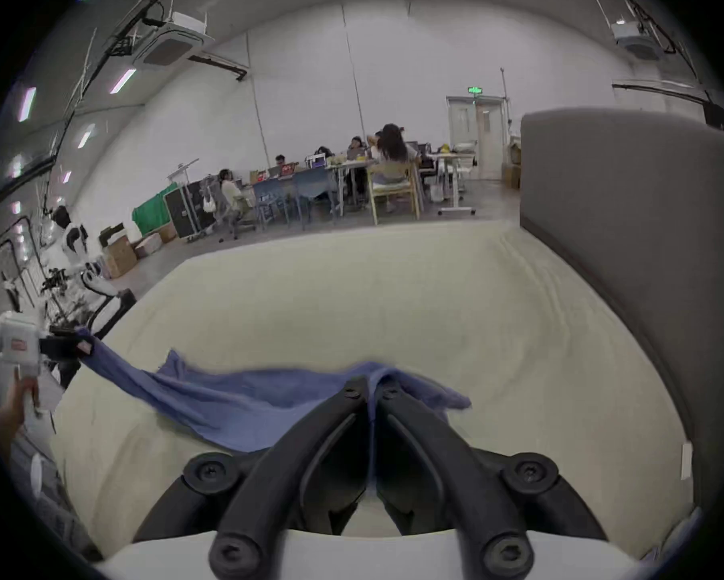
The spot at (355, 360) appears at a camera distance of 42.1 centimetres.
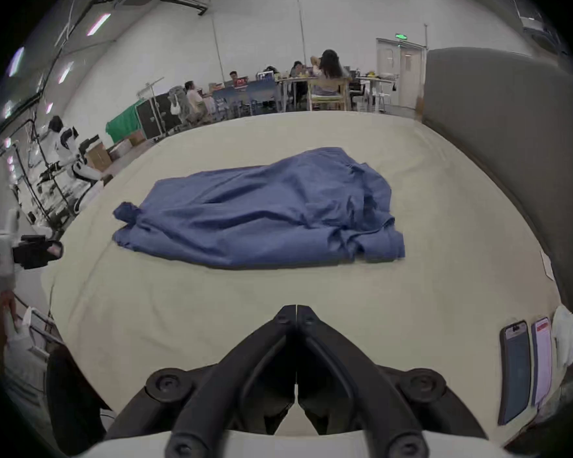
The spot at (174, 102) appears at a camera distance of 267.5 centimetres.
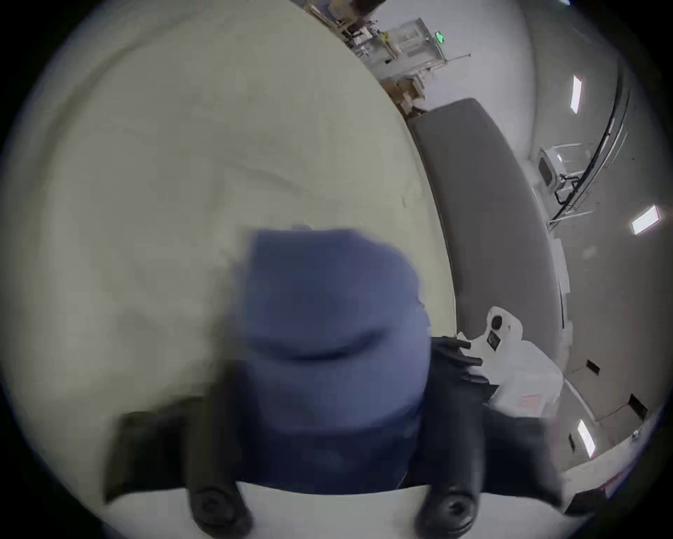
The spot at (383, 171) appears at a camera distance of 34.2 centimetres.
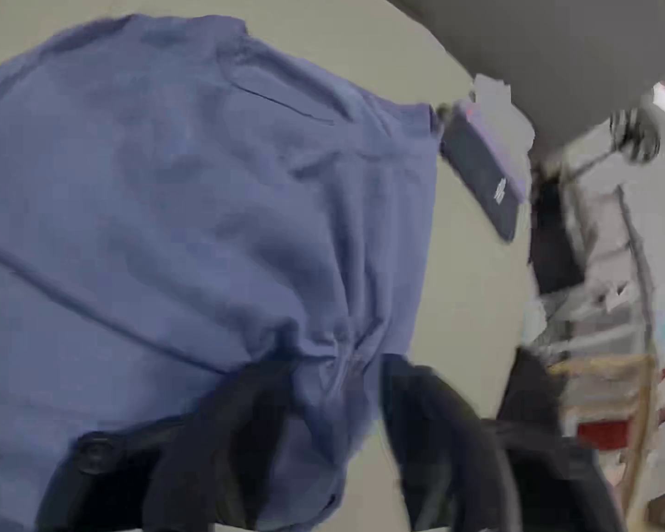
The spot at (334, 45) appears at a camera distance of 18.4 centimetres.
